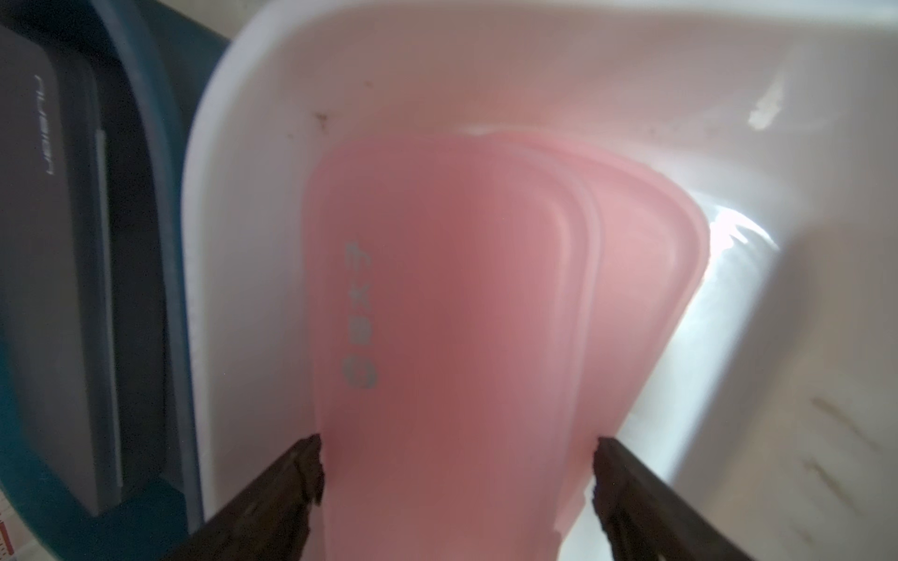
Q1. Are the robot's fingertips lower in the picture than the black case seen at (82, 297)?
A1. Yes.

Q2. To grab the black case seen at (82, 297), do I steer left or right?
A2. Left.

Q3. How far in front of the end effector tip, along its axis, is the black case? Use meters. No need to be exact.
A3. Roughly 0.03 meters.

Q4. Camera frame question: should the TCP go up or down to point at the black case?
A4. Up.

